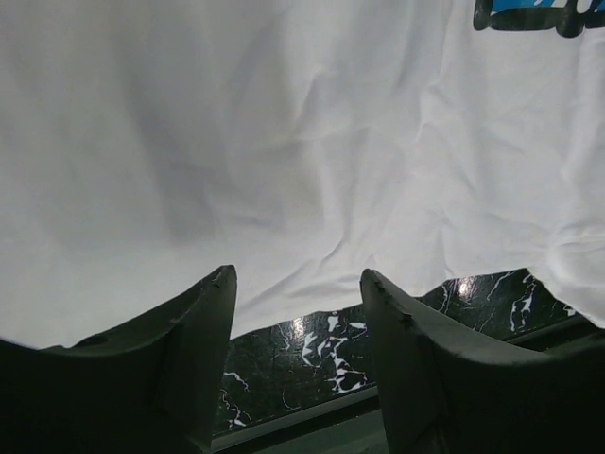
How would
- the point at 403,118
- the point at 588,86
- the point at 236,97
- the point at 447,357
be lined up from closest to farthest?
1. the point at 447,357
2. the point at 236,97
3. the point at 403,118
4. the point at 588,86

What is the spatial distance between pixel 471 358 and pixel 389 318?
0.151 ft

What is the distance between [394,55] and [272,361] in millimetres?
187

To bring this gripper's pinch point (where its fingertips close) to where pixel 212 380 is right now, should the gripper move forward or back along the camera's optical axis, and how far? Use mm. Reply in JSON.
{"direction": "back", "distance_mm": 37}

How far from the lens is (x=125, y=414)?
62 mm

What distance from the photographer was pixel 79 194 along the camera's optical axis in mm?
141

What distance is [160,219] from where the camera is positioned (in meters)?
0.157

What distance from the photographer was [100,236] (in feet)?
0.502

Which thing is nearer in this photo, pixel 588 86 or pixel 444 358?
pixel 444 358

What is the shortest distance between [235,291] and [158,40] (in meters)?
0.094

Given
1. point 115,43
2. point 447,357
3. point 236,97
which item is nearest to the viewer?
point 447,357

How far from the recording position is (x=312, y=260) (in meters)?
0.195

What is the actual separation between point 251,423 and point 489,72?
26.8 cm

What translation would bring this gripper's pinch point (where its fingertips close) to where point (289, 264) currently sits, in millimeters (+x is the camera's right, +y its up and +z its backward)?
(-5, 2, -43)

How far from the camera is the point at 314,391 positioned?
27.1cm

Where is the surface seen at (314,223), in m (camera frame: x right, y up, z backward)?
(0.005, 0.003, -0.182)

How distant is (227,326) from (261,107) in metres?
0.084

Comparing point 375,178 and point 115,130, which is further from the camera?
point 375,178

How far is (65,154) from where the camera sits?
13.1 centimetres

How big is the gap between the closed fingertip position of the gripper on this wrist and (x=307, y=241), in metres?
0.041

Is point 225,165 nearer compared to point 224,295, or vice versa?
point 224,295

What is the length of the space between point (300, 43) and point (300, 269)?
0.109 meters

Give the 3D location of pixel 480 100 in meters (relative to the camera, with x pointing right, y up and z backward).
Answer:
(0.082, 0.060, -0.170)

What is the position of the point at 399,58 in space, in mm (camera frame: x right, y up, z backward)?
(38, 69, -147)

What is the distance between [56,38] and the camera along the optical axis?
0.112 meters

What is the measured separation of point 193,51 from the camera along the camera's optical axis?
0.125 meters

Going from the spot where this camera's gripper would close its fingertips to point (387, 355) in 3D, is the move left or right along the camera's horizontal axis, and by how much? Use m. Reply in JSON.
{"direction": "right", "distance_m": 0.027}
